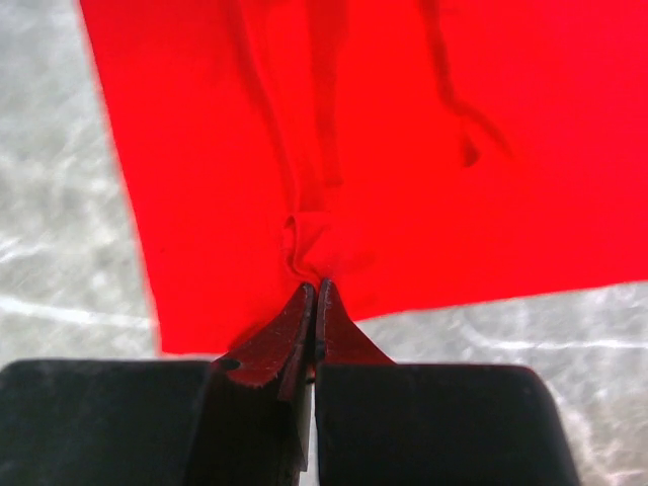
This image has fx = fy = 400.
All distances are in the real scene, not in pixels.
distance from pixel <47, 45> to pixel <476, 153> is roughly 9.0 inches
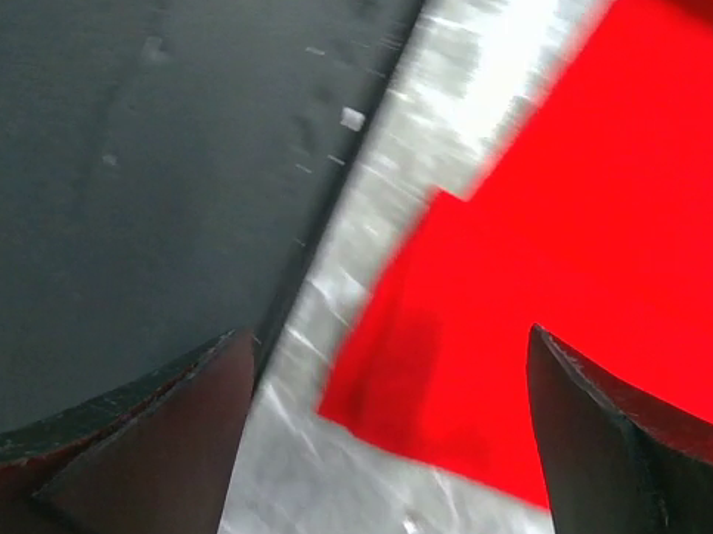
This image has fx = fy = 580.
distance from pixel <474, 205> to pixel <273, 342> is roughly 3.2 inches
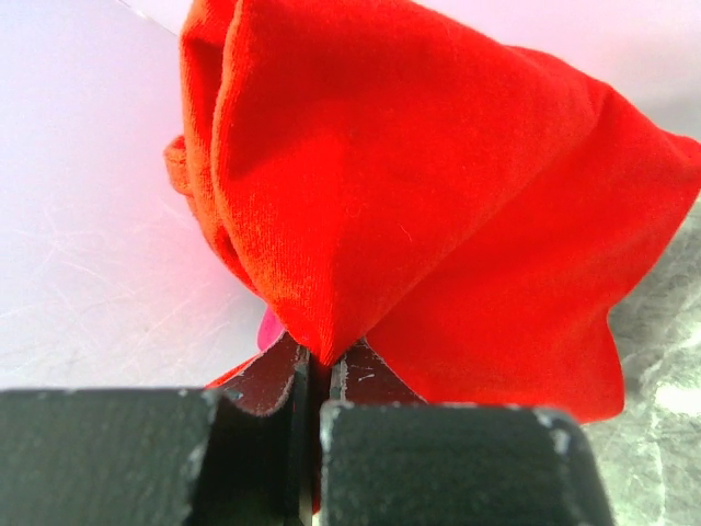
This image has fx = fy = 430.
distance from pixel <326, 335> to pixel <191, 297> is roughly 15.3 inches
